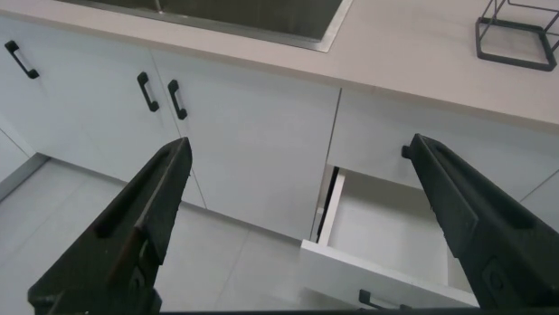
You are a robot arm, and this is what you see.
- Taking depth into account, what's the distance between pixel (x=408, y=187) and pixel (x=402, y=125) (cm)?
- 38.1 centimetres
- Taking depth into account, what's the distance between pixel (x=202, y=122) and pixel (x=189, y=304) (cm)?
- 64.4 centimetres
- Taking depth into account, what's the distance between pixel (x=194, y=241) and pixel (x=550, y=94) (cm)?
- 106.6 centimetres
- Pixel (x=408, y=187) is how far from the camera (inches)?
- 33.7 inches
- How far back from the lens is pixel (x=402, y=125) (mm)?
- 534 millimetres
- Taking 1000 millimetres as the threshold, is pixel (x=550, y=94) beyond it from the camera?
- no
